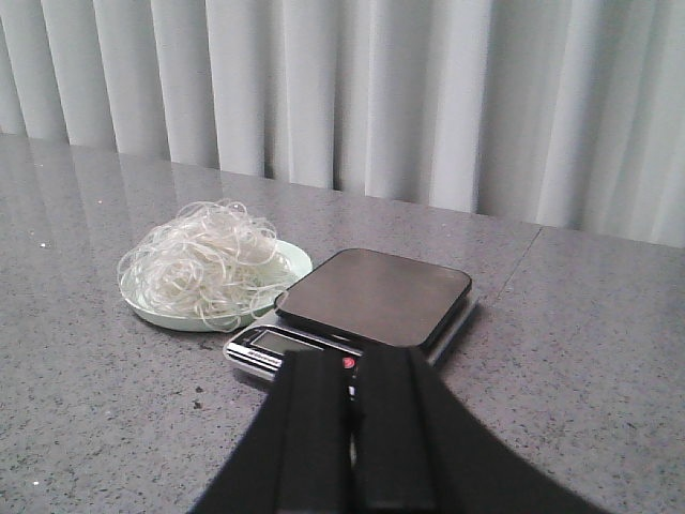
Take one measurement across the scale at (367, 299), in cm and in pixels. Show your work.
True size ~ 18.8 cm
Opposite edges: (262, 316), (474, 308)
Apparent size = sqrt((474 - 262)**2 + (316 - 308)**2) = 212 px
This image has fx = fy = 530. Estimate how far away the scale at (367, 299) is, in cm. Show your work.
Depth = focal length * true size / apparent size = 530 * 18.8 / 212 = 47.0 cm
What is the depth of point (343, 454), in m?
0.08
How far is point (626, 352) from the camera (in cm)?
44.4
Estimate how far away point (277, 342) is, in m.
0.42
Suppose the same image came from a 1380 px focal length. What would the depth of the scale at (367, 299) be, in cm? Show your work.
Depth = focal length * true size / apparent size = 1380 * 18.8 / 212 = 122.4 cm
